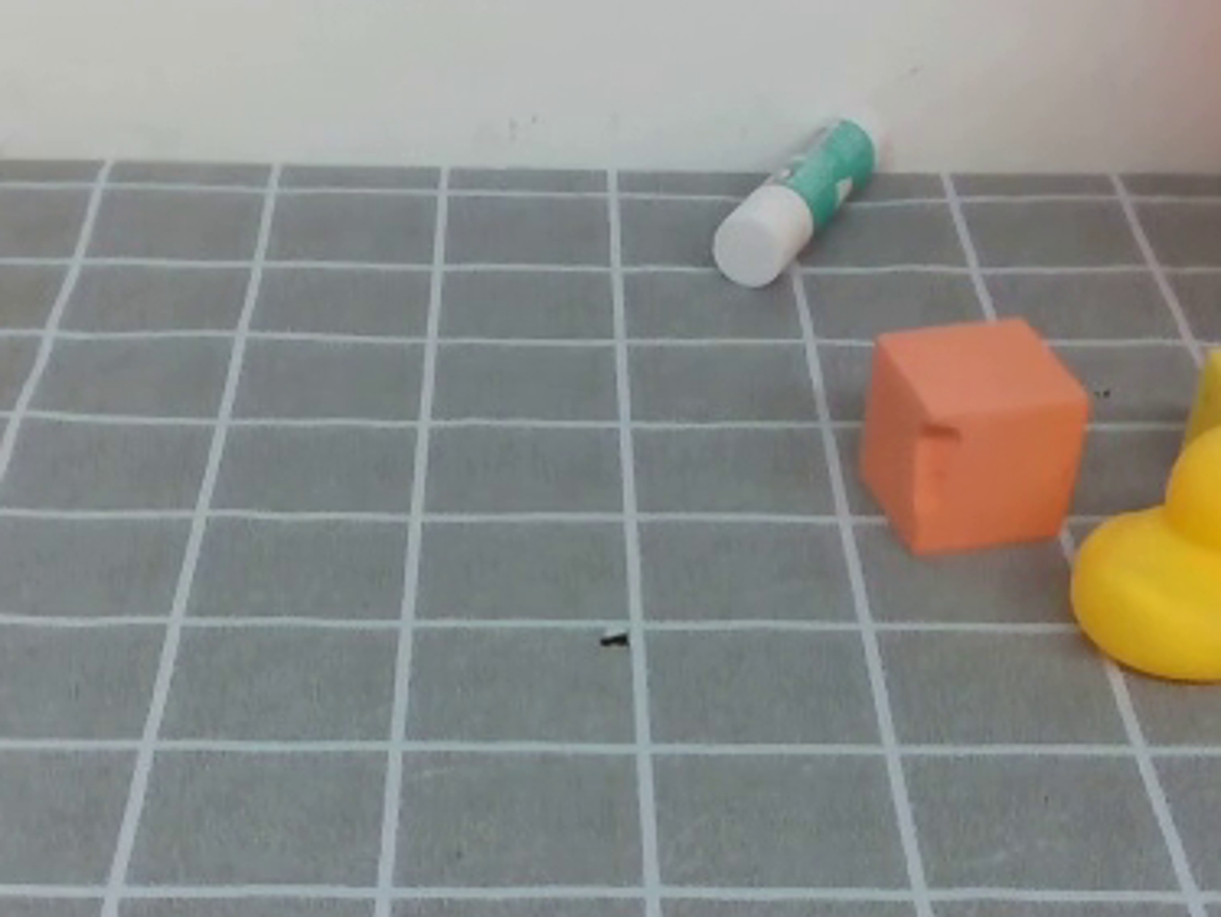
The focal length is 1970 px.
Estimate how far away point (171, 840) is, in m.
0.389
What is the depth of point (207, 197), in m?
0.610
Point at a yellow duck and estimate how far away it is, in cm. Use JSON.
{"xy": [1193, 592], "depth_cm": 41.5}
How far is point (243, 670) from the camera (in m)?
0.429
